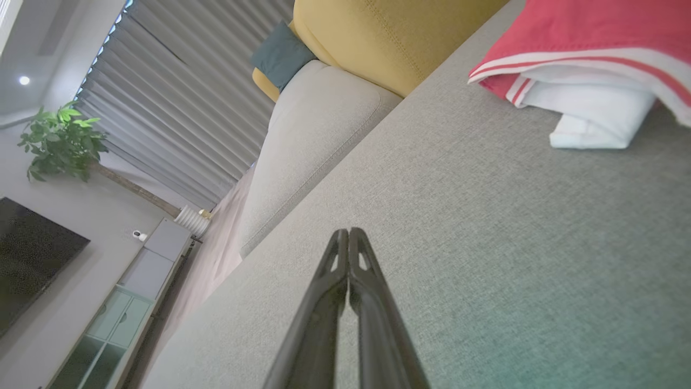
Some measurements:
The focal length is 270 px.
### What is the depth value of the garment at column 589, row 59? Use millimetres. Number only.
126

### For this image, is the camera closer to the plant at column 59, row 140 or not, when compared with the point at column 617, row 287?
No.

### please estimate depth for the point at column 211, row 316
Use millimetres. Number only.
402

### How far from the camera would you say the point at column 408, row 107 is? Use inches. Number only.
13.1

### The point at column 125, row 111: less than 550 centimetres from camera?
Yes.

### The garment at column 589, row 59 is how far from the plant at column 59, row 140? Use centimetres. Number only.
381.2

